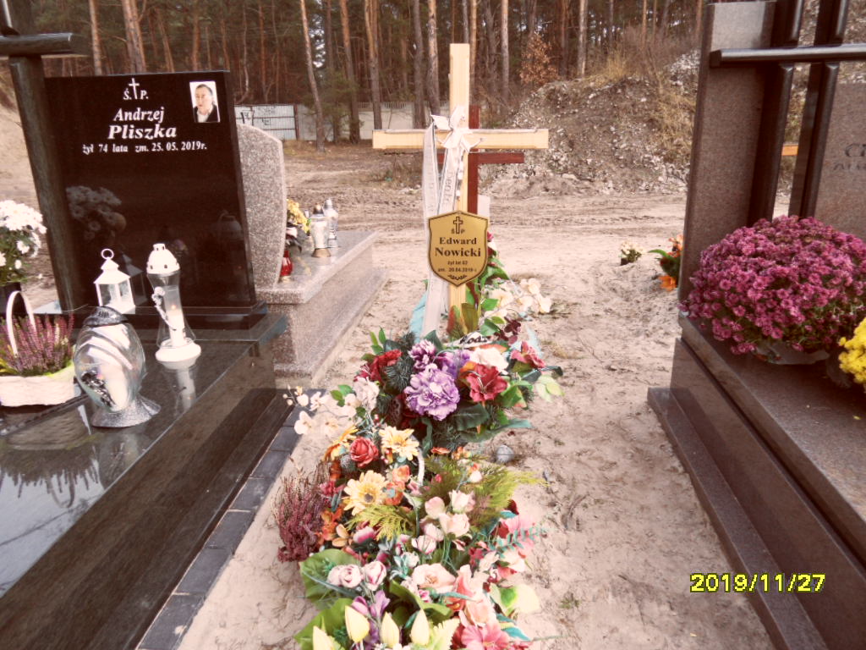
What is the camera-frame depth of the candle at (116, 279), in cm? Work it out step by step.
Opposite edges: (107, 248), (120, 313)
True span across the line of sight: about 32.2 cm
Span in the image = sqrt((120 - 107)^2 + (313 - 248)^2) = 66 px
Focal length: about 600 px
Distance = focal length * true span / span in the image = 600 * 32.2 / 66 = 292.7 cm
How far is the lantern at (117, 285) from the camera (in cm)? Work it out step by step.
Opposite edges: (107, 248), (120, 313)
True span across the line of sight: about 32.1 cm
Span in the image = sqrt((120 - 107)^2 + (313 - 248)^2) = 66 px
Distance = focal length * true span / span in the image = 600 * 32.1 / 66 = 291.8 cm
